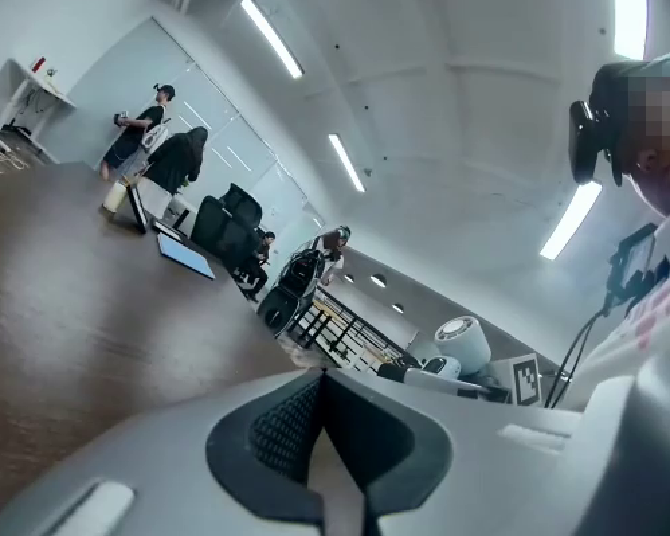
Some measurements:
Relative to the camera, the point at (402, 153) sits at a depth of 3368mm.
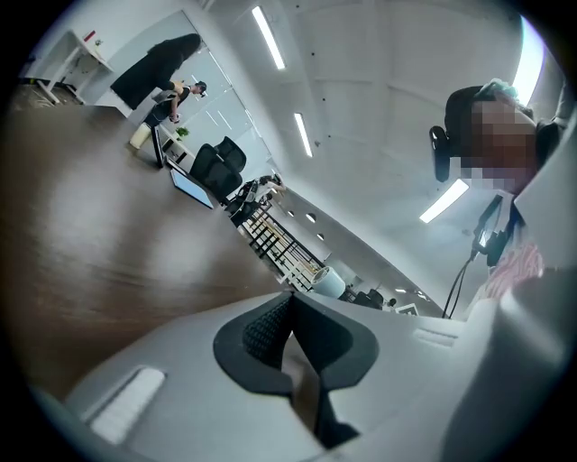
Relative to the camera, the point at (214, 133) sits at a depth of 2538mm.
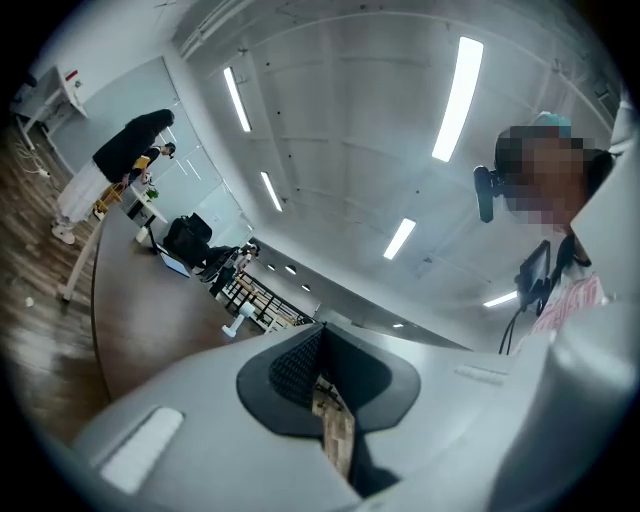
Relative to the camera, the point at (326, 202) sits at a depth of 4161mm.
